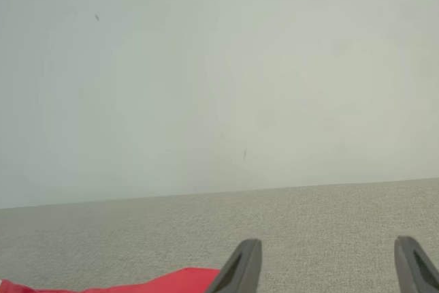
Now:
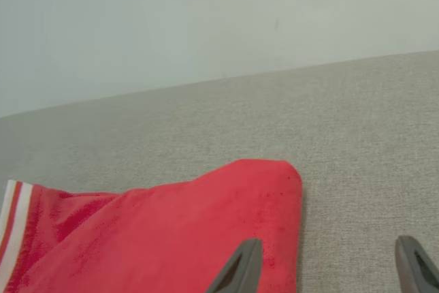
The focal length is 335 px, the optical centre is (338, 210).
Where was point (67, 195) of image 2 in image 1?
[30, 291]
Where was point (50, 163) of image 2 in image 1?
[17, 260]
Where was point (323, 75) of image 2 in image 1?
[275, 198]
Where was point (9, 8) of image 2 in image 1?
[10, 119]
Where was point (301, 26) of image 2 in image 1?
[265, 154]
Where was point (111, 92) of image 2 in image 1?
[87, 196]
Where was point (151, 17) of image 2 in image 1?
[137, 138]
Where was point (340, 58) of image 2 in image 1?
[297, 181]
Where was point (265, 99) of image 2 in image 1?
[223, 216]
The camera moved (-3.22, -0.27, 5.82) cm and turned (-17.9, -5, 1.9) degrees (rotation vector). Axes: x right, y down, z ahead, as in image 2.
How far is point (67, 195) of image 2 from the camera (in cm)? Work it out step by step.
In image 1: (30, 291)
Lens distortion: too large to triangulate
Estimated depth ≈ 23.9 cm
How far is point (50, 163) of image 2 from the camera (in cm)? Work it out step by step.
In image 1: (17, 260)
Lens distortion: too large to triangulate
Estimated depth ≈ 32.2 cm
